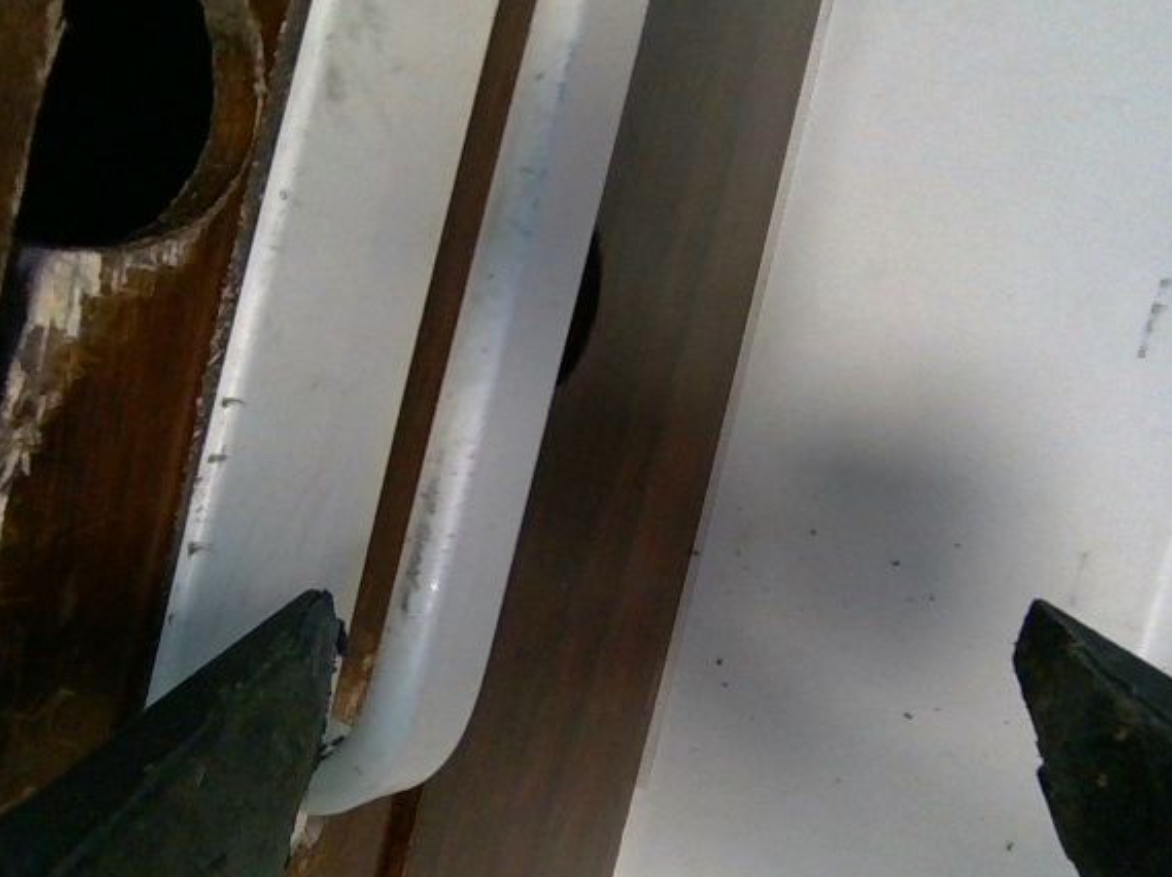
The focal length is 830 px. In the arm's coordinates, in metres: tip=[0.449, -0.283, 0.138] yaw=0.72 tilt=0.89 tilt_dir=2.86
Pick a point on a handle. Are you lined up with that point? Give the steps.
Handle: pixel (447, 441)
Going straight down, the gripper lands at: (913, 630)
Error right in the image ≈ -0.015 m
Error up in the image ≈ 0.020 m
Image right, in the arm's axes = (cos(yaw), sin(yaw)) = (cos(0.72), sin(0.72)) = (0.752, 0.659)
Image up, in the arm's axes = (-sin(yaw), cos(yaw)) = (-0.659, 0.752)
Move = error right × image right + error up × image up = -0.015 × (0.752, 0.659) + 0.020 × (-0.659, 0.752) = (-0.024, 0.005) m
New position = tip + move = (0.449, -0.283) + (-0.024, 0.005) = (0.425, -0.278) m
Length of the move = √((-0.024)² + 0.005²) = 0.025 m
Lined up (within 0.02 m)? 0.025 ≥ 0.02, so no
